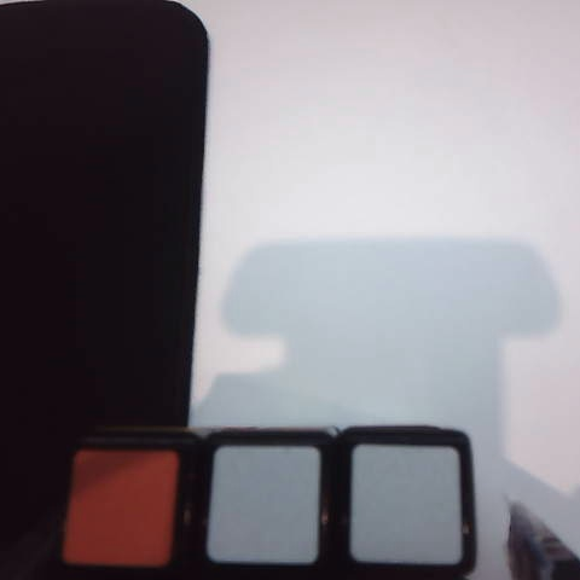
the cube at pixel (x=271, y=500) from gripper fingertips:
0.019 metres
